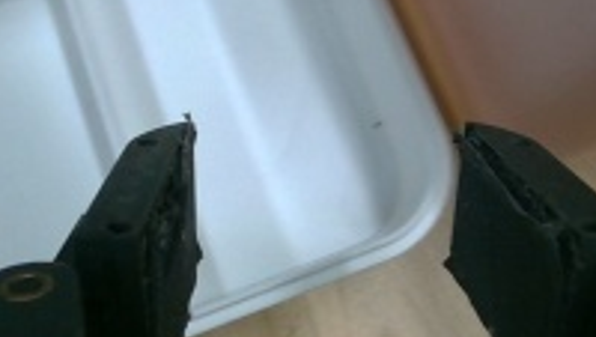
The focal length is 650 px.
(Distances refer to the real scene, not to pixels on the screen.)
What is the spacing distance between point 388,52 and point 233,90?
1.98 inches

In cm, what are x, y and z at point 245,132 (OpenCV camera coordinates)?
(-1.6, -1.1, 19.2)

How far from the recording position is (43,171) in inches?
7.23

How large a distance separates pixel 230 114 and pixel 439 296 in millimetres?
80

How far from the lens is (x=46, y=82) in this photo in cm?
19.0

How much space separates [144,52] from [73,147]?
1.40 inches

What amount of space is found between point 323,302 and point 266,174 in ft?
0.130

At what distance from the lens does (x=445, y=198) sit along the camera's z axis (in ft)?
0.626

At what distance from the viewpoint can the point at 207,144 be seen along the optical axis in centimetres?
19.0

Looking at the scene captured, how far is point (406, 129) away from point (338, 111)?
0.021m

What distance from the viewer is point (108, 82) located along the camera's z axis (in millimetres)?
190

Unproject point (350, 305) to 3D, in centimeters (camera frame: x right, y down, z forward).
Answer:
(1.4, 3.8, 18.5)

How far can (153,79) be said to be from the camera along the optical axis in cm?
19.2

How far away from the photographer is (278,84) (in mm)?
196

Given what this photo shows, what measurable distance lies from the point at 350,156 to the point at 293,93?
26mm

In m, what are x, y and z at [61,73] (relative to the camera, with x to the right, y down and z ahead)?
(-0.071, -0.029, 0.191)

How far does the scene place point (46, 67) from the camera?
0.626ft

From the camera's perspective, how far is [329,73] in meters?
0.199
